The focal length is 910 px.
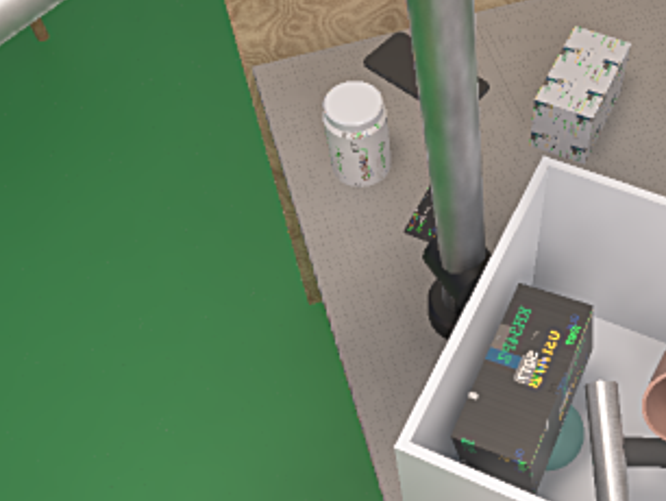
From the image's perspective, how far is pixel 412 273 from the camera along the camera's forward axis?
3.280 feet

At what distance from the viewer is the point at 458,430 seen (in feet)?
2.406

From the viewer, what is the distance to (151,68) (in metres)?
2.116

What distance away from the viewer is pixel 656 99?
43.33 inches

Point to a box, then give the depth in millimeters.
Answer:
(580,94), 1010 millimeters

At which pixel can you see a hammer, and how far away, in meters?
(656, 454), 0.707 meters

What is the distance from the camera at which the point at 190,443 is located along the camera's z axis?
1595 millimetres

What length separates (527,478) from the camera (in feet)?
2.402
